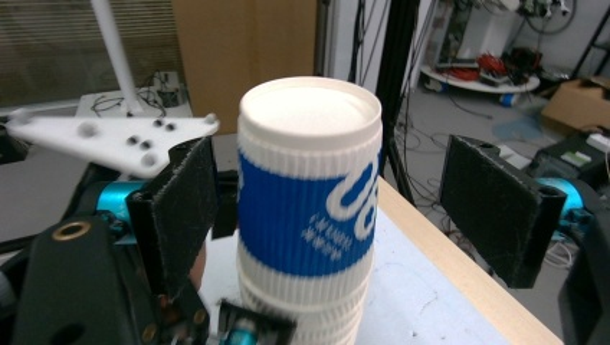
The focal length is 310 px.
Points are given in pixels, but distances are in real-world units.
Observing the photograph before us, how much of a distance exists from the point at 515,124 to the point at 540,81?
28.32 inches

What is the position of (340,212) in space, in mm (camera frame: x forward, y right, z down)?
(123, 14, 16)

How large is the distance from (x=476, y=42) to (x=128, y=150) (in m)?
3.03

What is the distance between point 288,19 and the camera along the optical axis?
1.60 metres

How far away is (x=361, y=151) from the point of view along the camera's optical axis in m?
0.11

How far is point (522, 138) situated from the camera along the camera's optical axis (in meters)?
2.03

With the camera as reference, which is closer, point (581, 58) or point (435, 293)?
point (435, 293)

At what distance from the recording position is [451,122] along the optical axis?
2170 mm

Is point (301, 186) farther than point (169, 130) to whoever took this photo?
No

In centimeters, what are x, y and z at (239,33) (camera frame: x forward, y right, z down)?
(158.4, -33.3, -70.2)

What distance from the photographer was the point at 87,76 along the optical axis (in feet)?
6.90

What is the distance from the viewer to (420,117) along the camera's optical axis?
2.24m

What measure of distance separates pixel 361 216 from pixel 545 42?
3527mm

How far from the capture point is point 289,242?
12.9cm

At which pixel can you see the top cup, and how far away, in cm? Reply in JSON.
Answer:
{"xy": [310, 194], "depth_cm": 11.6}

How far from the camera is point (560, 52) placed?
2654mm

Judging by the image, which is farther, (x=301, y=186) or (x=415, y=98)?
(x=415, y=98)

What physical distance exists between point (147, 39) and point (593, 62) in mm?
3347
